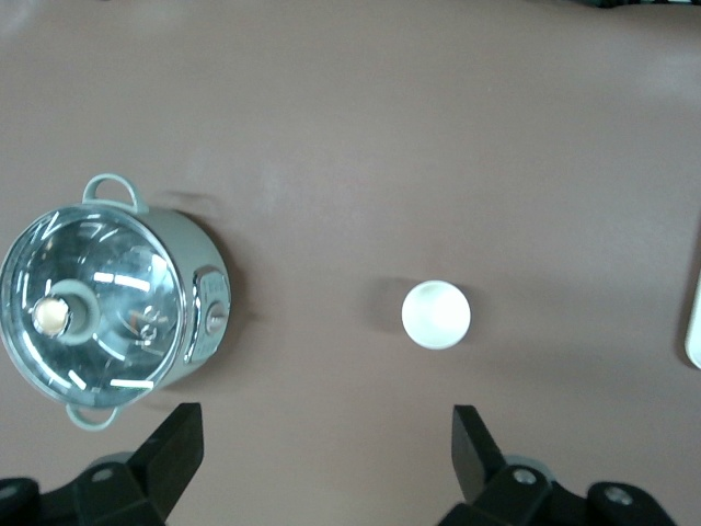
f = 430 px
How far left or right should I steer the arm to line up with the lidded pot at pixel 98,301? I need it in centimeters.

26.9 cm left.

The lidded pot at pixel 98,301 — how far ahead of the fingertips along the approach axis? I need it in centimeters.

~29.6 cm.

